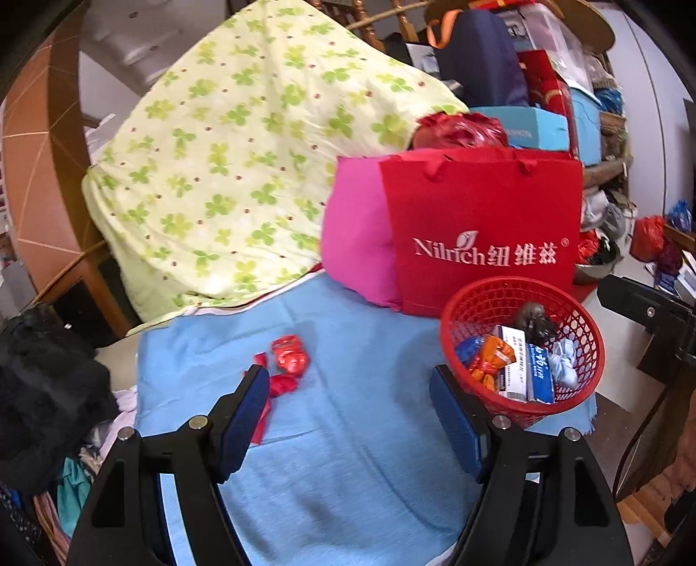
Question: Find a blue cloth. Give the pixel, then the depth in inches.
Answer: (x=348, y=435), 14.4 inches

